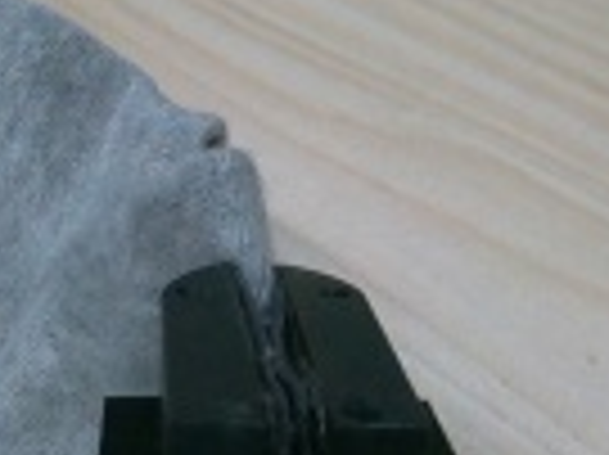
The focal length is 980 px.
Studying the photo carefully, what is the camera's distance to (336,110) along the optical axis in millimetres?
214

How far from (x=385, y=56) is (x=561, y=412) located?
0.289 ft

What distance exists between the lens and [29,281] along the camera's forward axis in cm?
14.6

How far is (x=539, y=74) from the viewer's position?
0.22 meters

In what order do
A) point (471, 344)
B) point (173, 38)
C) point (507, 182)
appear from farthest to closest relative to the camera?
1. point (173, 38)
2. point (507, 182)
3. point (471, 344)

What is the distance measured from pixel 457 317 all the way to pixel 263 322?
8.7 cm

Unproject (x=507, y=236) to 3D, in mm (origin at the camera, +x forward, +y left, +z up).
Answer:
(196, -38, -2)

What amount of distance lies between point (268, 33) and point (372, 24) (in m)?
0.02

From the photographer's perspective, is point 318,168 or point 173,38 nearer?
point 318,168

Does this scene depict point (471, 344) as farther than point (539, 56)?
No

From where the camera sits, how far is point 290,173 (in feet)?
0.67

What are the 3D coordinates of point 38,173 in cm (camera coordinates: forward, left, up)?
(15.6, 4.3, 0.9)

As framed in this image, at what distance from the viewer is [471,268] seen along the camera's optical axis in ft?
0.63

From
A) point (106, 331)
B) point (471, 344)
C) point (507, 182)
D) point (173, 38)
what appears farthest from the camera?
point (173, 38)

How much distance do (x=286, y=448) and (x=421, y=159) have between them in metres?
0.13

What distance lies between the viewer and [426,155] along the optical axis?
0.21 meters

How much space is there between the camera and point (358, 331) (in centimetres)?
9.2

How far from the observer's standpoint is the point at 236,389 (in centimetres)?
8.2

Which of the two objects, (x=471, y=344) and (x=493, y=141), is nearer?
(x=471, y=344)

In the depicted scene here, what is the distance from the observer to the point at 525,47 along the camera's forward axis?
0.734 feet

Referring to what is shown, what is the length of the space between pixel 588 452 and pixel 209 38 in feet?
0.39

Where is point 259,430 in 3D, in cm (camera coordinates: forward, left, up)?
(7.8, 0.4, -1.6)

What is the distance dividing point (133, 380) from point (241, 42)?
11.2cm
